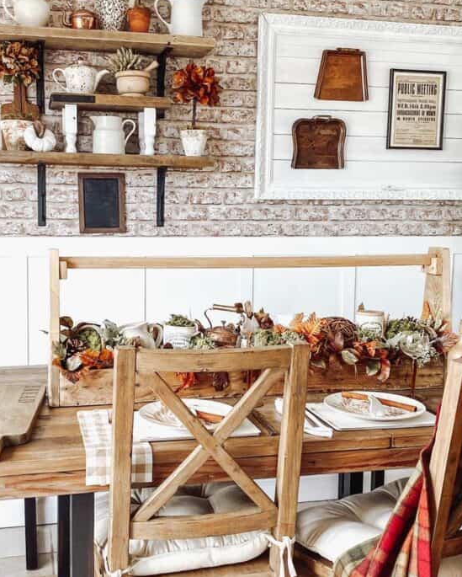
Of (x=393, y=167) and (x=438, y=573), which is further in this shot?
(x=393, y=167)

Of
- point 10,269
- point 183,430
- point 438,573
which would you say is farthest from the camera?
point 10,269

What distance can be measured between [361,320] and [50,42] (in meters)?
1.62

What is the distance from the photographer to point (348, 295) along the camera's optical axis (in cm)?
339

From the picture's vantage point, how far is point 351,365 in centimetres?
218

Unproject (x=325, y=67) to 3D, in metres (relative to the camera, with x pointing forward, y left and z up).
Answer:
(3.30, -0.40, 0.93)

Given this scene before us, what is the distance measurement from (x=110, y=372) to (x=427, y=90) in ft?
7.07

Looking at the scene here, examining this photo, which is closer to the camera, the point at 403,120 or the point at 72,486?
the point at 72,486

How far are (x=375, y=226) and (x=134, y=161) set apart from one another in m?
1.15

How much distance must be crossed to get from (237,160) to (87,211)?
2.22ft

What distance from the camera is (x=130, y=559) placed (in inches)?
62.5

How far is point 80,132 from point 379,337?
1550 millimetres

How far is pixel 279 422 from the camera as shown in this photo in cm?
190

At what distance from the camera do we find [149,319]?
10.5 ft

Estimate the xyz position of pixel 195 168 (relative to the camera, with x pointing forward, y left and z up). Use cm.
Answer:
(316, 14, 49)

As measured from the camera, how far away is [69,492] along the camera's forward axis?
162 centimetres

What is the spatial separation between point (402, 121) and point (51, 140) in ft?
5.03

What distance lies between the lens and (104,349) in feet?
6.65

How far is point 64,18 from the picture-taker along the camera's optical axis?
299cm

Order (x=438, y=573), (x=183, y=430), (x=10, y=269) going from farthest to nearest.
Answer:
(x=10, y=269) > (x=183, y=430) > (x=438, y=573)

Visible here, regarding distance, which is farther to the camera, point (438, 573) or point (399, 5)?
point (399, 5)

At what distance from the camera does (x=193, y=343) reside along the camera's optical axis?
2.10 metres

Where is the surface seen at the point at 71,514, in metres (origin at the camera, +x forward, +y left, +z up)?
(1.67, 0.35, -0.50)
